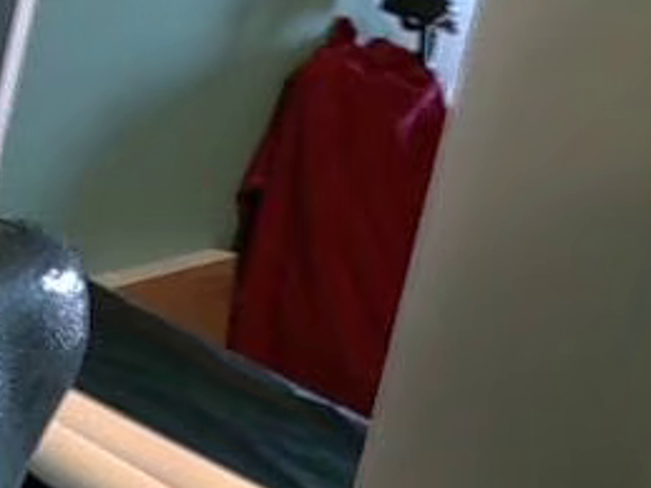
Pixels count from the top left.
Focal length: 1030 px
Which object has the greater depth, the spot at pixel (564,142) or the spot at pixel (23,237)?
the spot at pixel (23,237)
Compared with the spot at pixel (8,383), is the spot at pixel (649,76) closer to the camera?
yes
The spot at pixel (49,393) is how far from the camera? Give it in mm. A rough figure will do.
89 mm
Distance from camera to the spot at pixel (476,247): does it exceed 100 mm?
no
